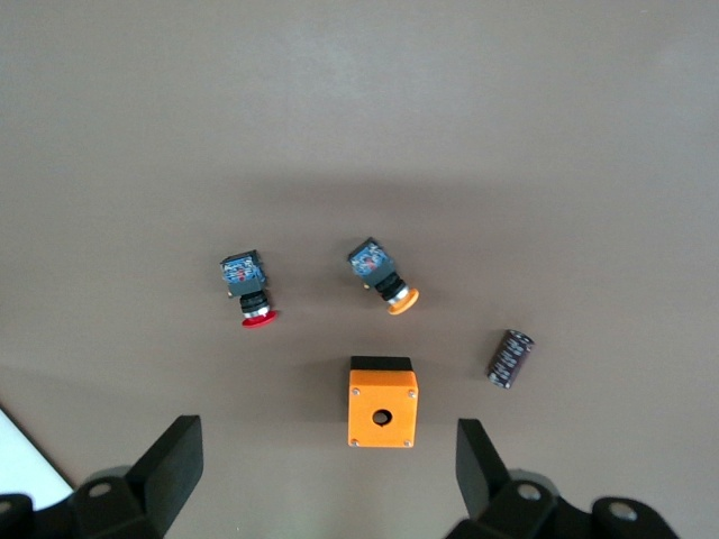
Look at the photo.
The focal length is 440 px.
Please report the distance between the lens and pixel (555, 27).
That's 400 mm.
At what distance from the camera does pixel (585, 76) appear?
414 mm or so.
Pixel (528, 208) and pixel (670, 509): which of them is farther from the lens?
Pixel (670, 509) is further.
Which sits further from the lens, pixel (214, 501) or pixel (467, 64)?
Pixel (214, 501) lies farther out.
